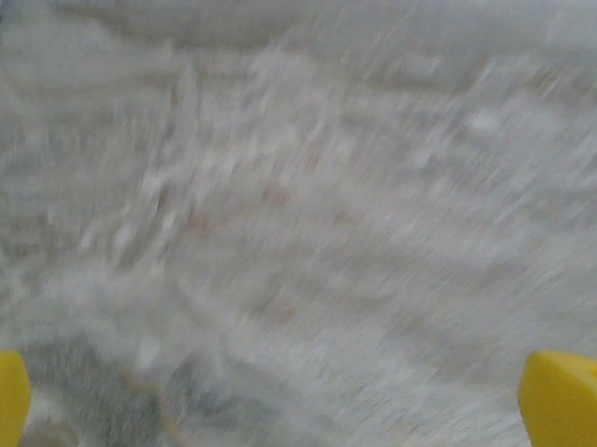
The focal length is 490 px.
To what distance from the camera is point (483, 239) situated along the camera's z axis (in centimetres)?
26.2

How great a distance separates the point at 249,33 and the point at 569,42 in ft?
0.778

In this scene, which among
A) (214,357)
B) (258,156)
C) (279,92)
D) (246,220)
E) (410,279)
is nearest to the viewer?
(214,357)

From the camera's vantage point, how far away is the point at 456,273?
0.822 ft

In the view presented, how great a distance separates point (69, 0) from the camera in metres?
0.424

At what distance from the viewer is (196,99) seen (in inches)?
13.14

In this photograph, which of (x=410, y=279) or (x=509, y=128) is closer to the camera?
(x=410, y=279)

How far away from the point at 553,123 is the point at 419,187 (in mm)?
103

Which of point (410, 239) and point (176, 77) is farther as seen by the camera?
point (176, 77)

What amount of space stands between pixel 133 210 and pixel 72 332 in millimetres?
76

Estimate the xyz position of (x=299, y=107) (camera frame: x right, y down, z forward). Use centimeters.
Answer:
(0.1, -7.7, 32.6)

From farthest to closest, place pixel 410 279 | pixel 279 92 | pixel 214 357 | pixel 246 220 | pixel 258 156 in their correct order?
pixel 279 92 > pixel 258 156 > pixel 246 220 > pixel 410 279 > pixel 214 357

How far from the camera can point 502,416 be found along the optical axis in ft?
0.692

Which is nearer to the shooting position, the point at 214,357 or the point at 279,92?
the point at 214,357

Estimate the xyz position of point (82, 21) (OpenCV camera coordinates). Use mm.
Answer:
(-184, -172, 398)

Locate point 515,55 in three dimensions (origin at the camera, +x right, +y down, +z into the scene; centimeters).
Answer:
(15.4, -12.0, 35.3)

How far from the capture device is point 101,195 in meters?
0.284

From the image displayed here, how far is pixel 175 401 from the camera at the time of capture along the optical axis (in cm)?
21.5

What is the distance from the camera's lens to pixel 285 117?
1.052 feet

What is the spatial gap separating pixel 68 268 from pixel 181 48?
0.200 metres

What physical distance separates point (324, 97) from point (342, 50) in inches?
2.18

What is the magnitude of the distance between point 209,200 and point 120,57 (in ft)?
0.553

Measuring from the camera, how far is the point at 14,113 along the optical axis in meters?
0.330
